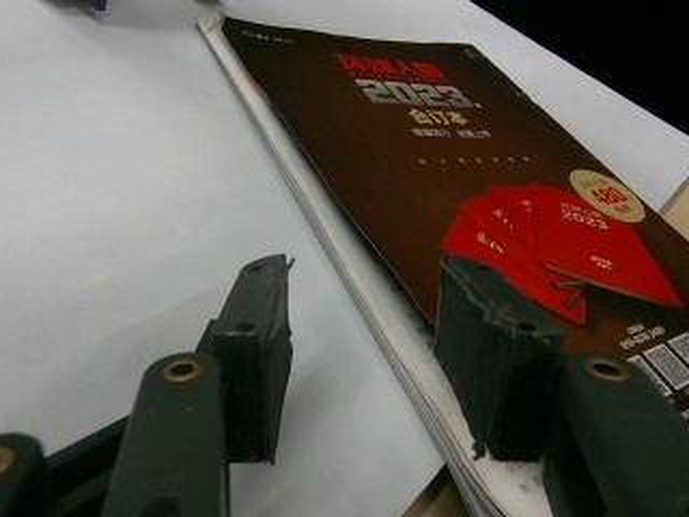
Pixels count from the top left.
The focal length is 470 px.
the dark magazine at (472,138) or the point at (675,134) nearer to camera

the dark magazine at (472,138)

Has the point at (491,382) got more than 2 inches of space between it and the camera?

yes

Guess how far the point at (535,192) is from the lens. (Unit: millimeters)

238 millimeters

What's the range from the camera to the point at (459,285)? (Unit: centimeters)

9 centimeters

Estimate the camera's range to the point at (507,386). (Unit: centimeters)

7 centimeters

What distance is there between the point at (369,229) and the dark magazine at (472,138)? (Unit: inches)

5 inches

